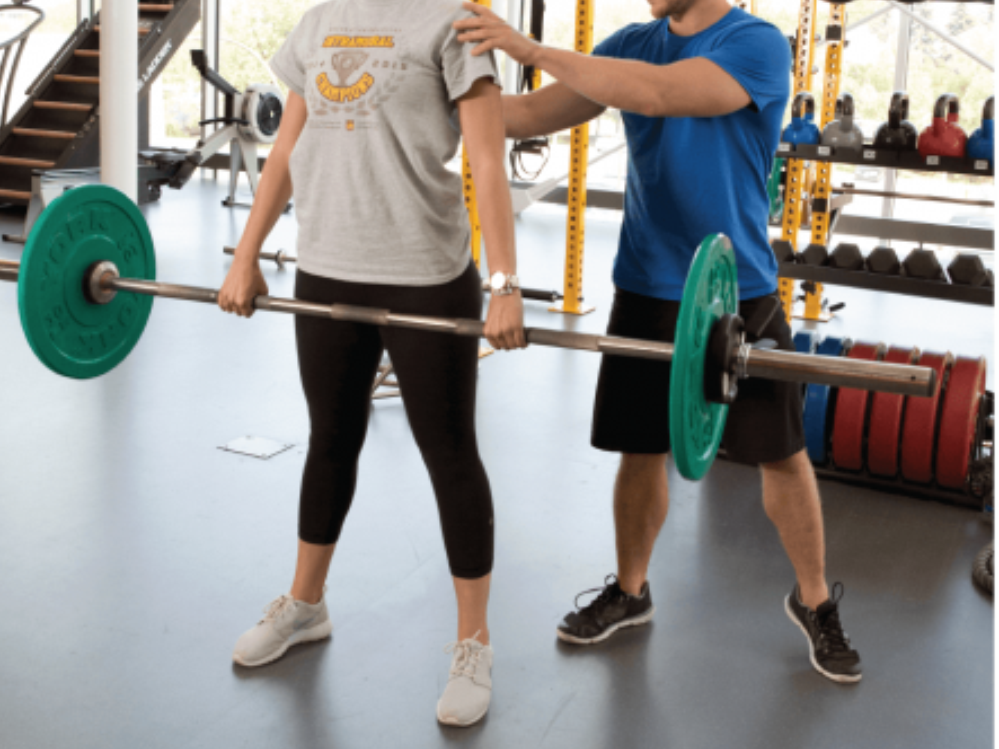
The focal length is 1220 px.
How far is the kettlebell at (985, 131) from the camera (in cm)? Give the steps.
Edges: (990, 95), (989, 165)
Actual size ≈ 19.2 cm
Size in pixels = √((990 − 989)² + (165 − 95)²) = 70 px
Depth = focal length × actual size / size in pixels = 1220 × 19.2 / 70 = 334.6 cm
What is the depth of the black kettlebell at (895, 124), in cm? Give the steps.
Edges: (895, 91), (895, 150)
Actual size ≈ 17.0 cm
Size in pixels = 150 − 91 = 59 px
Depth = focal length × actual size / size in pixels = 1220 × 17.0 / 59 = 351.5 cm
